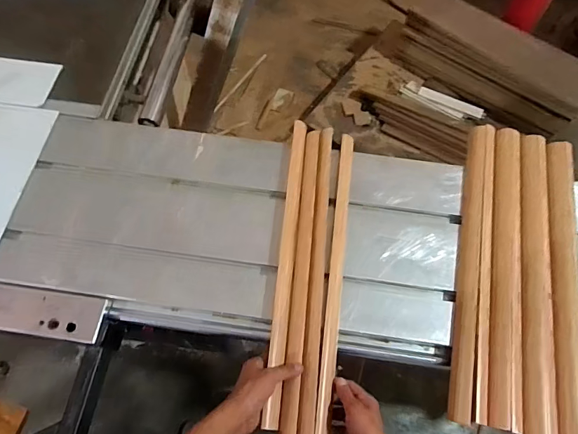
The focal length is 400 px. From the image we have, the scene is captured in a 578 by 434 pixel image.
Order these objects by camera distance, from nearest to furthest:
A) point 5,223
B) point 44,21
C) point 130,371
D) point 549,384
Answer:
point 549,384 → point 5,223 → point 44,21 → point 130,371

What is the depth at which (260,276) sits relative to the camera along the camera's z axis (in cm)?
68.5

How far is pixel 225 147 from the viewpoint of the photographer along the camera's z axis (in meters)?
0.798

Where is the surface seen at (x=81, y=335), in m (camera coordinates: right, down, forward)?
(-0.335, 0.192, 0.634)

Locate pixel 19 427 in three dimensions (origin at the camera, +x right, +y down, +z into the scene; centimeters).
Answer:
(-42.3, 33.1, 61.0)

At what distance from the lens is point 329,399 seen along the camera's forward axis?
0.588 meters

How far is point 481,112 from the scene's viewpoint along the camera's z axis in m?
1.745

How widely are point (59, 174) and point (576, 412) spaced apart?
968 mm

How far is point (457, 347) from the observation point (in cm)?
62.9

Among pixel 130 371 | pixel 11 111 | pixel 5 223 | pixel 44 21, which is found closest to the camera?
pixel 5 223

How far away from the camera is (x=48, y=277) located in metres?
0.665

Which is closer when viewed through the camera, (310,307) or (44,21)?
(310,307)

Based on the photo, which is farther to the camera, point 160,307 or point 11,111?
point 11,111

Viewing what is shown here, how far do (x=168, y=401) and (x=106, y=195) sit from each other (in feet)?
3.071

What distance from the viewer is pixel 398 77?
5.976ft

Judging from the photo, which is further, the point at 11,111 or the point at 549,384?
the point at 11,111

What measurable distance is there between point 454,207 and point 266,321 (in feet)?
1.357

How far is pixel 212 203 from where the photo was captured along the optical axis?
2.478 ft

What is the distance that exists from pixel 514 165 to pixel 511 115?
3.747 ft

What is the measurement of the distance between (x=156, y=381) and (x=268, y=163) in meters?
0.992

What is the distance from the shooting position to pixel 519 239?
71.3cm

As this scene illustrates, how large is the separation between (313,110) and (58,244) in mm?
1292

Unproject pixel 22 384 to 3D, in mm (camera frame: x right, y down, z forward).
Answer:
(-859, 539, 1255)
